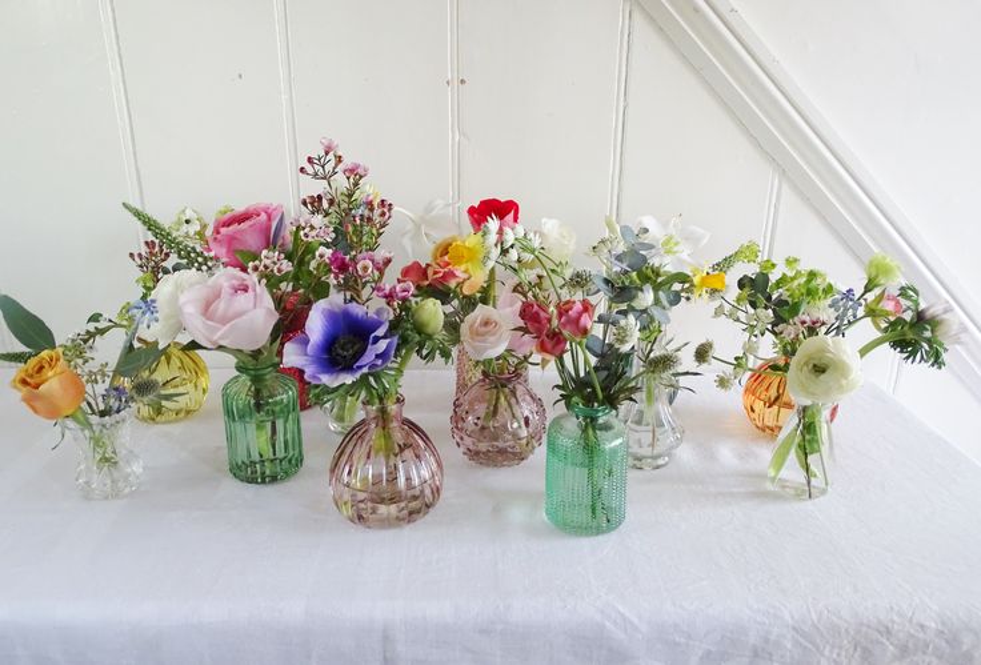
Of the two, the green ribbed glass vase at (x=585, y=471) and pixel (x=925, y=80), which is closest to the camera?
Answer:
Looks like the green ribbed glass vase at (x=585, y=471).
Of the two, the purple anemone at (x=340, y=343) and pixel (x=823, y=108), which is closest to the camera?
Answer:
Looks like the purple anemone at (x=340, y=343).
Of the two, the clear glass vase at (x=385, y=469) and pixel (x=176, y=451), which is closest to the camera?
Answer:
Looks like the clear glass vase at (x=385, y=469).
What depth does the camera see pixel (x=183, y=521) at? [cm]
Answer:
73.7 centimetres from the camera.
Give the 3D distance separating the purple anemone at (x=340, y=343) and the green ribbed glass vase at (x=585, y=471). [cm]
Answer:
Roughly 21.0 centimetres.
